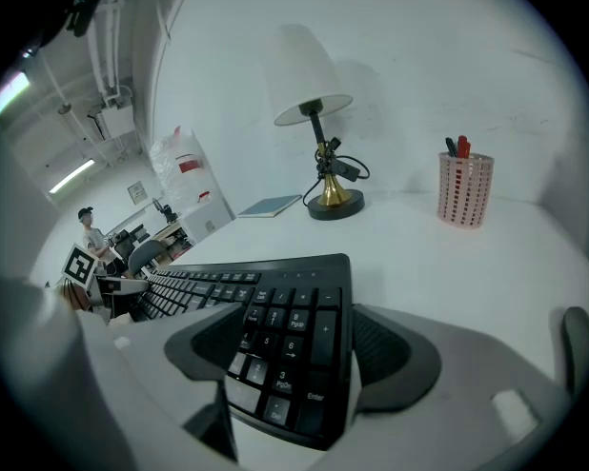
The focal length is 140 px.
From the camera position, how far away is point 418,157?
0.229 m

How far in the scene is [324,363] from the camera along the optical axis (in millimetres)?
76

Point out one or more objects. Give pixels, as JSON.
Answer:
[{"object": "keyboard", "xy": [277, 285]}]

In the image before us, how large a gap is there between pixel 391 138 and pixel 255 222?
1.375 feet

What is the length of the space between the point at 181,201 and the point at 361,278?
3.426 feet

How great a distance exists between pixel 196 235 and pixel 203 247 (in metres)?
0.498

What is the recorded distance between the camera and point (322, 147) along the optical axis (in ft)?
0.864

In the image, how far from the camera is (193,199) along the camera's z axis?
2.637 feet

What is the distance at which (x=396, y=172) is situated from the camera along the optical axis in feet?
0.919

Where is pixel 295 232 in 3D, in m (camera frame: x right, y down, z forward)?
(0.003, -0.006, 0.297)

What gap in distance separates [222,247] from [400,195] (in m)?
0.456

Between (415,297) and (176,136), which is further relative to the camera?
(176,136)

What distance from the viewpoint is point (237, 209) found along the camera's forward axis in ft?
2.798

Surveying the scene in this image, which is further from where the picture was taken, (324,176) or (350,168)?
(324,176)

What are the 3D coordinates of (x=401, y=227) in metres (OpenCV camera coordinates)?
(0.171, -0.011, 0.199)

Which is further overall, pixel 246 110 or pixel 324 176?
pixel 246 110

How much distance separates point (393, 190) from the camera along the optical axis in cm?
30.8

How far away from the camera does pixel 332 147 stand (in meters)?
0.257
